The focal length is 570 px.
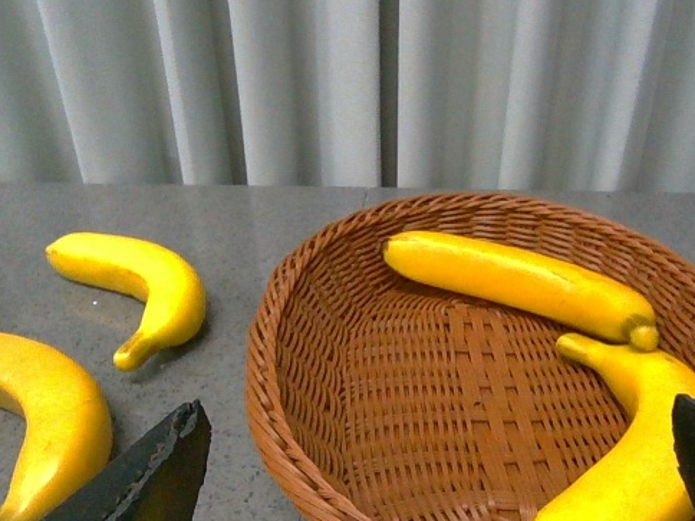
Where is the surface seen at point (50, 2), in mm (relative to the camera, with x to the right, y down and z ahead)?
(-290, -253, 583)

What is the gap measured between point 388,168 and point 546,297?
338 mm

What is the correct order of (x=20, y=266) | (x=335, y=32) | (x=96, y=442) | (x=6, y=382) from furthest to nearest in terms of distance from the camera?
(x=335, y=32) > (x=20, y=266) > (x=6, y=382) > (x=96, y=442)

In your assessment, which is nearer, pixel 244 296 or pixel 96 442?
pixel 96 442

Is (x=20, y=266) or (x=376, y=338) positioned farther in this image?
(x=20, y=266)

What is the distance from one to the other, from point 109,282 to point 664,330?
0.386m

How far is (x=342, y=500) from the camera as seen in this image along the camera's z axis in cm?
18.9

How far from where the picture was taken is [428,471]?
0.272 m

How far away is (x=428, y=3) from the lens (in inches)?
22.22

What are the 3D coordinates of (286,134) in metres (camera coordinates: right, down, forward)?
(-0.068, -0.142, 0.657)

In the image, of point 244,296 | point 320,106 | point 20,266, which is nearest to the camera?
point 244,296

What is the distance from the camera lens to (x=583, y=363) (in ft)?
1.082

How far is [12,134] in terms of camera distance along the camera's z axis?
0.684 m

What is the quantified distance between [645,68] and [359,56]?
293 mm

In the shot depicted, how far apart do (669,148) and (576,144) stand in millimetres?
107

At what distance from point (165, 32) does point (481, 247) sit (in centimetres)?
40.7

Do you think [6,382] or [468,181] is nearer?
[6,382]

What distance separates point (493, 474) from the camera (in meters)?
0.269

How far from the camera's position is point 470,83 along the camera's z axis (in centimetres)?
62.4

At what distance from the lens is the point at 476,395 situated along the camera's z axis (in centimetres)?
31.9

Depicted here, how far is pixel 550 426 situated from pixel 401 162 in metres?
0.407

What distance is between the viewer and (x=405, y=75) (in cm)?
59.7

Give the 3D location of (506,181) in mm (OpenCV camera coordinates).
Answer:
(182, -90, 652)
